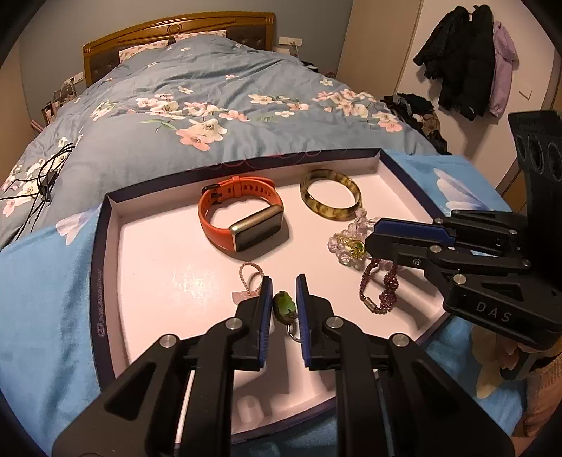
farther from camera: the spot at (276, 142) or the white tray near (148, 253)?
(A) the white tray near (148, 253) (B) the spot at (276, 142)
B
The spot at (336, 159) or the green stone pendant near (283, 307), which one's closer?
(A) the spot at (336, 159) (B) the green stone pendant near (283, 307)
B
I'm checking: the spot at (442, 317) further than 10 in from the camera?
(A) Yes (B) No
B
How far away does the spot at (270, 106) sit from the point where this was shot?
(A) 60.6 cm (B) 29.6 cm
A
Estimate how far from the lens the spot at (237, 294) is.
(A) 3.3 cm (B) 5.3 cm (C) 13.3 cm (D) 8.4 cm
C
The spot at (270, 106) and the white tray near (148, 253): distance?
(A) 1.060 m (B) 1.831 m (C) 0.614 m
C
